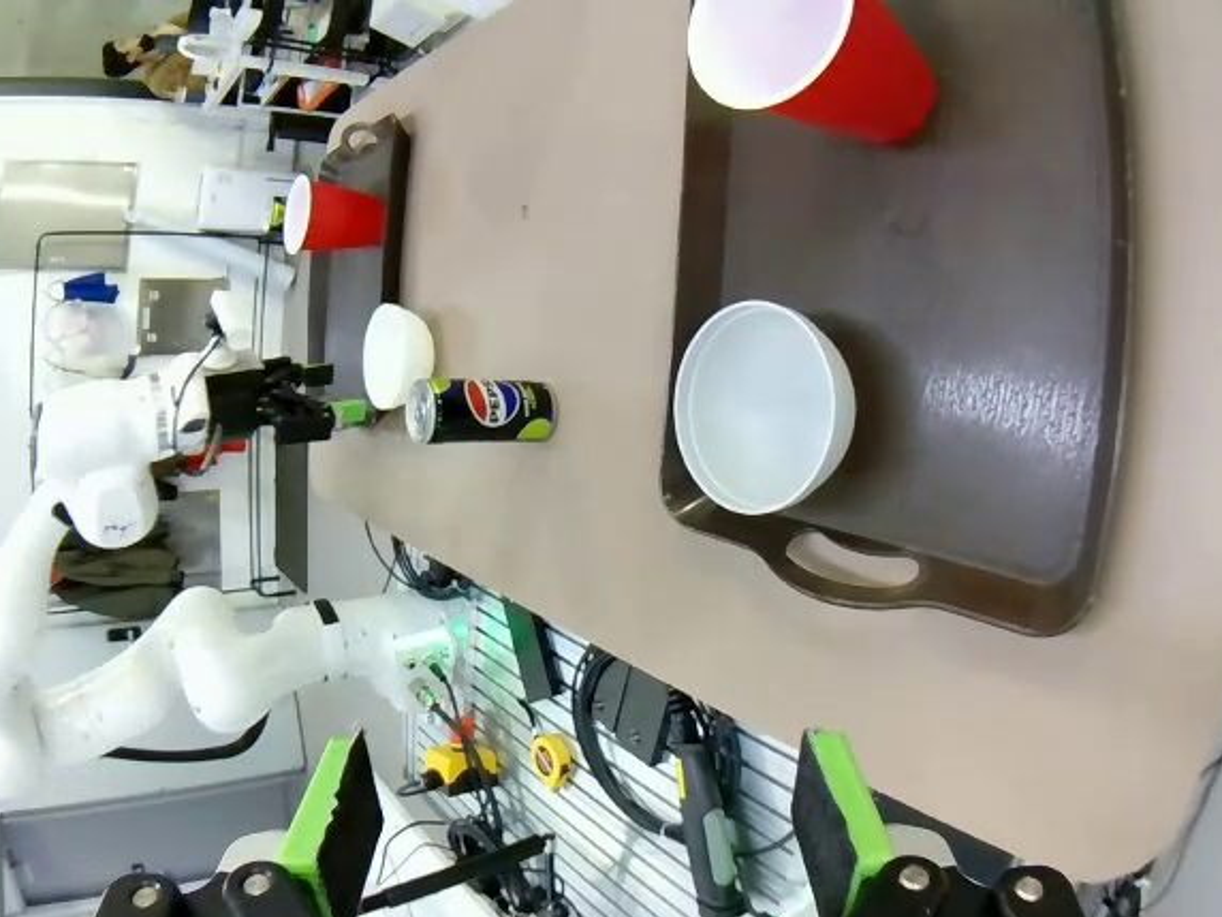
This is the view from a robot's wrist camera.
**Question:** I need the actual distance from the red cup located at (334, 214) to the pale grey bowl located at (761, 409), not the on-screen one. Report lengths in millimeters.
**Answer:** roughly 608 mm

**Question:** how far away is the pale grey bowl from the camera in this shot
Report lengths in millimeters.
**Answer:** roughly 449 mm

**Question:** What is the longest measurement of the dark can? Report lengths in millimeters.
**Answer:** roughly 123 mm

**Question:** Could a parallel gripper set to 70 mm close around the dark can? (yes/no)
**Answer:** yes

